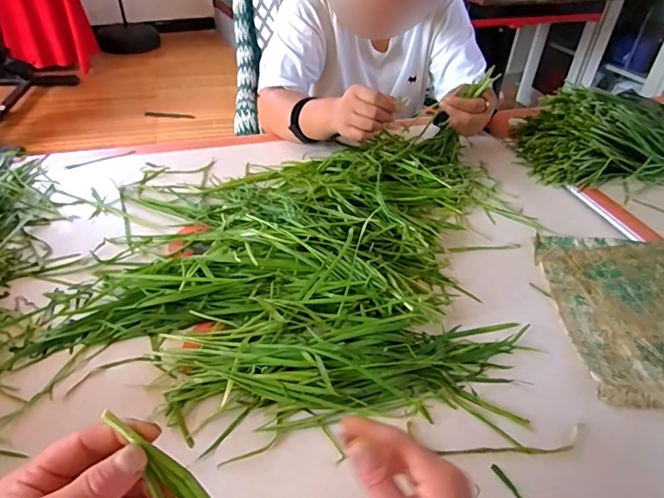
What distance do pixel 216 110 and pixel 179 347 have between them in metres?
2.340

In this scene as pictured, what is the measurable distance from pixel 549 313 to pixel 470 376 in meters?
0.145

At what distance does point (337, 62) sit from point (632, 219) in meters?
0.620

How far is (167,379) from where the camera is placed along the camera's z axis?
46.2 centimetres

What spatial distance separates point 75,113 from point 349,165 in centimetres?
237.1

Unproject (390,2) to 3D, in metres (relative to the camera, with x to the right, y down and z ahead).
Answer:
(0.109, -0.458, 0.856)

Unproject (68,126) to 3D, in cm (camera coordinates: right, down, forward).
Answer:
(-140.2, -65.3, 248.7)

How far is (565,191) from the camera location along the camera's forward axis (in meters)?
0.744

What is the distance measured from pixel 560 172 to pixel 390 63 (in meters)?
0.435

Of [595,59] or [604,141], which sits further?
[595,59]

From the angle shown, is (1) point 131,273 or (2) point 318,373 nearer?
(2) point 318,373

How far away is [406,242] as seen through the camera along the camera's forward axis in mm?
599

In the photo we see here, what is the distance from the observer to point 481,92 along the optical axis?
2.260 ft

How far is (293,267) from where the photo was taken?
0.544m

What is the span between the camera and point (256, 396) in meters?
0.445

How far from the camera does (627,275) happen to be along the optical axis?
581 mm

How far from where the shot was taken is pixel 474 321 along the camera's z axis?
53.1 centimetres

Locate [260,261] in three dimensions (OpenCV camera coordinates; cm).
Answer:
(-8.5, 1.5, 54.8)

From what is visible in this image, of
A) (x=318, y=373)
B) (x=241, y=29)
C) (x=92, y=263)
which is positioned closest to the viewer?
(x=318, y=373)

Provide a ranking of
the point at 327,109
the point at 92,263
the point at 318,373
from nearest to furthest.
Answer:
the point at 318,373, the point at 92,263, the point at 327,109

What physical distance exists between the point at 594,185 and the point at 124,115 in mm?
2473

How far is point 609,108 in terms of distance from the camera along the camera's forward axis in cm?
74.6

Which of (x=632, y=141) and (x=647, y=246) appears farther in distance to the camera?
(x=632, y=141)
